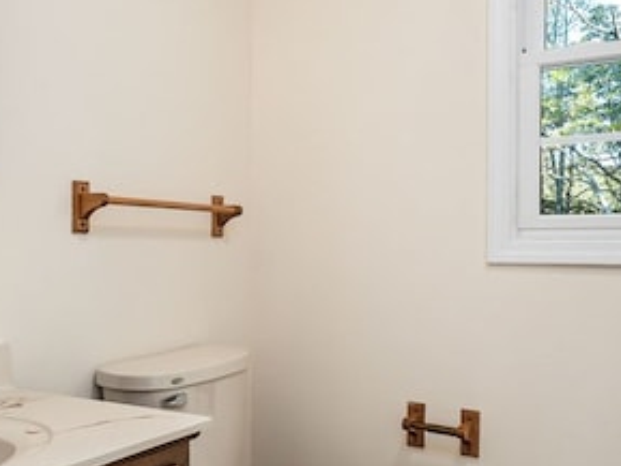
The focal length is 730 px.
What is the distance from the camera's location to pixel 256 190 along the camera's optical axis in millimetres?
2384

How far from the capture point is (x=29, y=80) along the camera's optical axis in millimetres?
1586

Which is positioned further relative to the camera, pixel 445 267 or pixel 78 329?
pixel 445 267

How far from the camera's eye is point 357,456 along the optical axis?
2.17 m

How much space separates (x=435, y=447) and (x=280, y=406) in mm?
511

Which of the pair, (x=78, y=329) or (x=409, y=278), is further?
(x=409, y=278)

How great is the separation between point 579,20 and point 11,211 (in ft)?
5.02

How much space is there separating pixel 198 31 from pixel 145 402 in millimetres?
1106

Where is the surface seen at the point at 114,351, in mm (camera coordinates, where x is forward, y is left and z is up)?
(1804, 497, -300)

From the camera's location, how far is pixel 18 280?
1.55 meters

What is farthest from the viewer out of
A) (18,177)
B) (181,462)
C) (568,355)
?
(568,355)

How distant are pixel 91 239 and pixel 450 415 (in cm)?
108

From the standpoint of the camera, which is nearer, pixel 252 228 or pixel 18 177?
pixel 18 177

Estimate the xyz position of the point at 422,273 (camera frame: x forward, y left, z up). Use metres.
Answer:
(2.10, -0.31, -0.12)

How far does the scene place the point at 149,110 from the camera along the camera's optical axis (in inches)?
76.7

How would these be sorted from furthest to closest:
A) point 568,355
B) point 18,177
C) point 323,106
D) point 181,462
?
point 323,106 → point 568,355 → point 18,177 → point 181,462

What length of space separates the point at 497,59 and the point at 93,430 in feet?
4.68

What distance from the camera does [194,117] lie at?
6.98ft

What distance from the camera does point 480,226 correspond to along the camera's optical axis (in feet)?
6.63

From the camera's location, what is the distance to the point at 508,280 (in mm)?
1988

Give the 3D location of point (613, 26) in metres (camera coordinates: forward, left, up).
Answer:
(1.97, -0.77, 0.53)

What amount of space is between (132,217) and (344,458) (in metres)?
0.96

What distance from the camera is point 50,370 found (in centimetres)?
162
